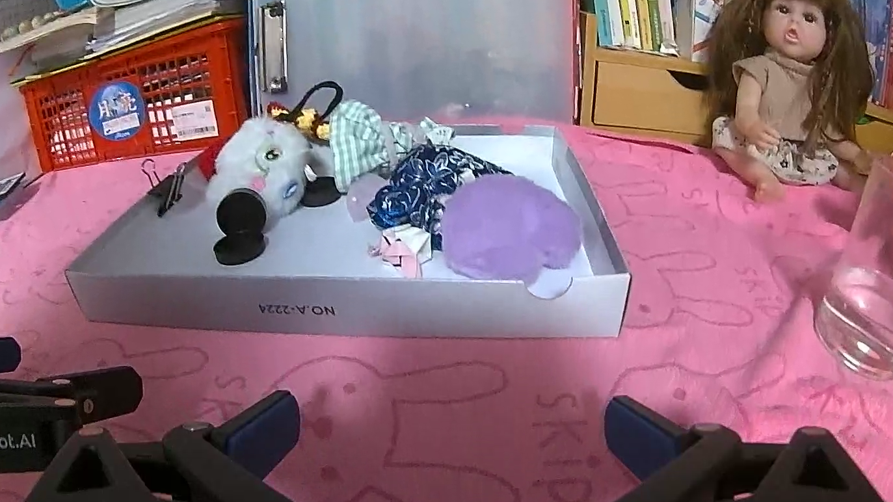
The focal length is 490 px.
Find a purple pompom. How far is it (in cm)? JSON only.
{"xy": [503, 228], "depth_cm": 24.0}
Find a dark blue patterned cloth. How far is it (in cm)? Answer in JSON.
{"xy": [431, 172], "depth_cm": 29.3}
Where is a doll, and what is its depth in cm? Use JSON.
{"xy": [789, 67], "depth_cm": 34.7}
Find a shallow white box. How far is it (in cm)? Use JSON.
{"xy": [138, 281], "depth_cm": 20.3}
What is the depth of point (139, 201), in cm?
28.0
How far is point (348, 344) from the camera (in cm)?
21.1
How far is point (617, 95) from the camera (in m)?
0.460
